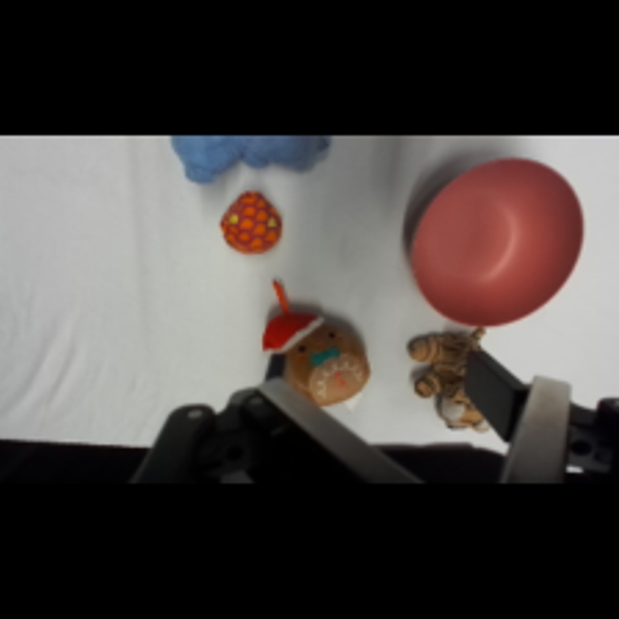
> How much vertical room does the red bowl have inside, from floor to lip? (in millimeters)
54
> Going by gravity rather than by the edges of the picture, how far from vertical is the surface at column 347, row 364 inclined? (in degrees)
63
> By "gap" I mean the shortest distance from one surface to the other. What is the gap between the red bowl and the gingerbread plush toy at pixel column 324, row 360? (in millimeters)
90
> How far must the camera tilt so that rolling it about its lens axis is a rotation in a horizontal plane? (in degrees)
18
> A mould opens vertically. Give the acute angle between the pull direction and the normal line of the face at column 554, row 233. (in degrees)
62
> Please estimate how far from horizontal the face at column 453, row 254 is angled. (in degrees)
4
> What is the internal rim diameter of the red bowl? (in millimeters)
158
